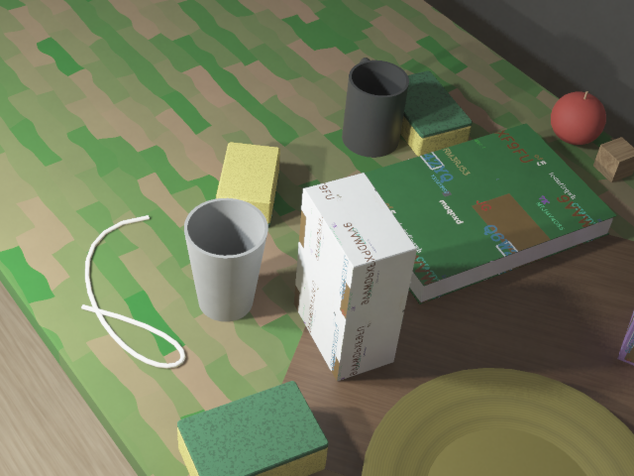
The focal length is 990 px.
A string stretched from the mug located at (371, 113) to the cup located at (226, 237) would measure 24 cm.
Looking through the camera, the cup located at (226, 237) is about 96 cm away.
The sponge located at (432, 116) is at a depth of 114 cm.
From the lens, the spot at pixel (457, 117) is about 115 cm away.
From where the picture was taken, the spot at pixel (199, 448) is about 81 cm away.
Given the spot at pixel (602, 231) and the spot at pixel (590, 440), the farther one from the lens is the spot at pixel (602, 231).
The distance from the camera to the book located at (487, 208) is 105 cm.
